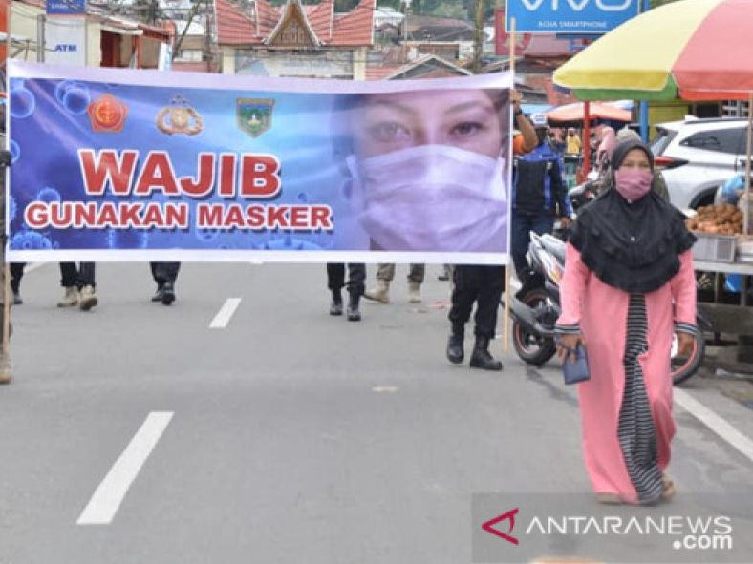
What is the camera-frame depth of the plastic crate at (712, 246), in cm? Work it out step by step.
Edge pixels: (692, 246), (736, 249)
True size parallel to the image plane: about 33.0 cm
Size in the image = sqrt((736 - 692)^2 + (249 - 246)^2) = 44 px
Focal length: about 1340 px
Depth = focal length * true size / size in the image = 1340 * 33.0 / 44 = 1005.0 cm
